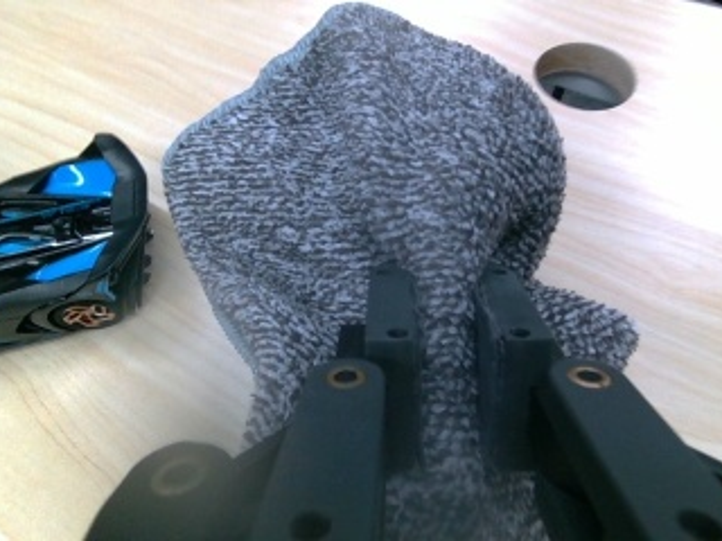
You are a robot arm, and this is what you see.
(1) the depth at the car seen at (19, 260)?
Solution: 0.180 meters.
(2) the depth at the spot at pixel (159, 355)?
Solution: 0.189 meters.
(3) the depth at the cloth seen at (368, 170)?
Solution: 0.101 meters.
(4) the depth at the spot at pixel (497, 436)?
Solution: 0.074 meters.
